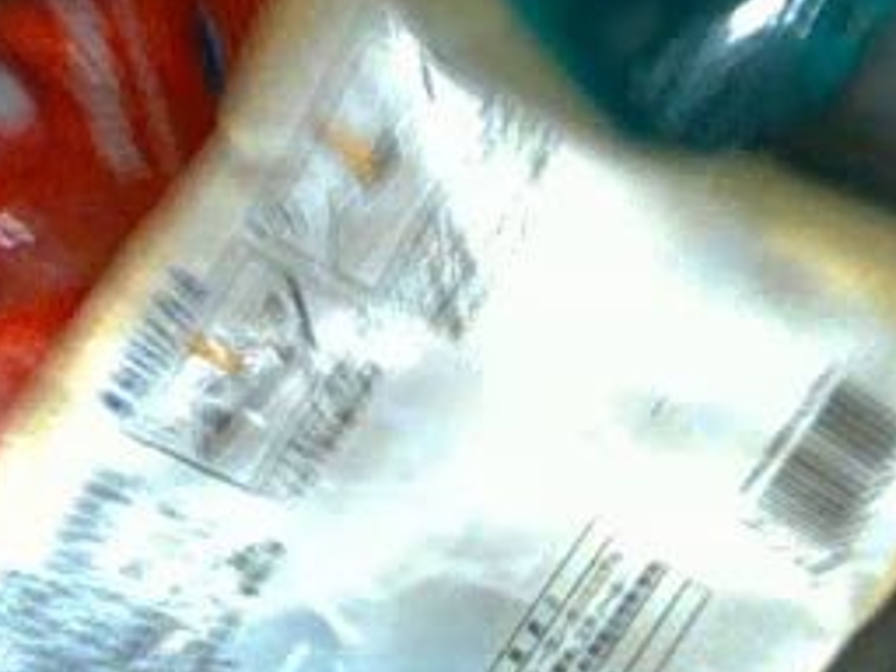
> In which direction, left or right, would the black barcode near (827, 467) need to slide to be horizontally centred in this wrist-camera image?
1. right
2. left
2
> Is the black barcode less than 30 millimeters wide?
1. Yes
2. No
1
